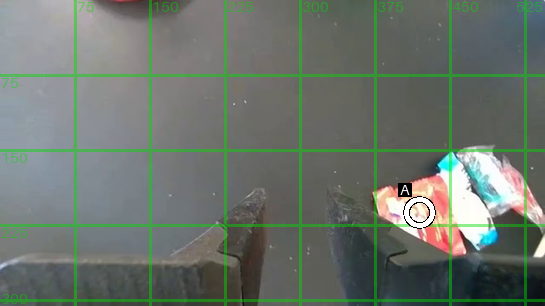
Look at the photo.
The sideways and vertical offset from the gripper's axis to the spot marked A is 5.1 inches to the right and 3.5 inches down.
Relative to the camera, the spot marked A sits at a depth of 10.5 inches.
